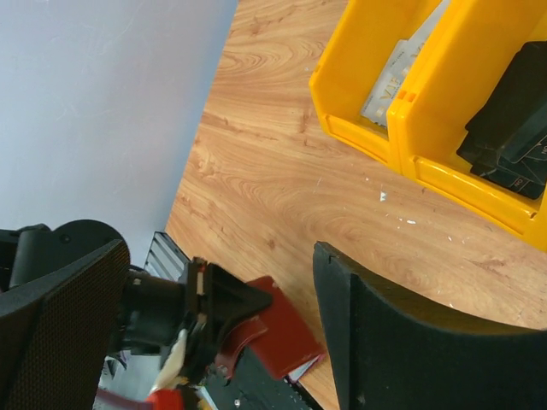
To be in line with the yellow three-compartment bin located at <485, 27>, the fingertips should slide 186 millimeters to the right.
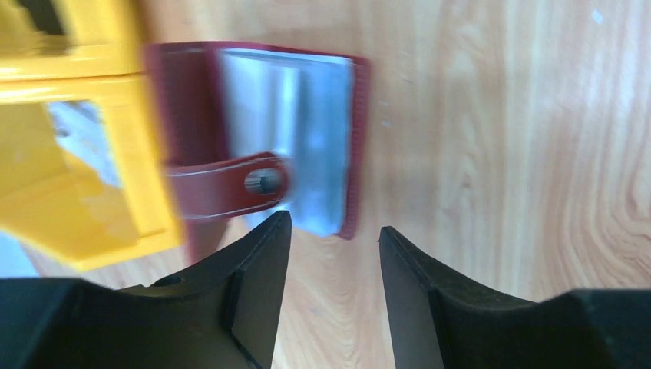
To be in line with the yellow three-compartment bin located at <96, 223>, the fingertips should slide 177 millimeters to the left.
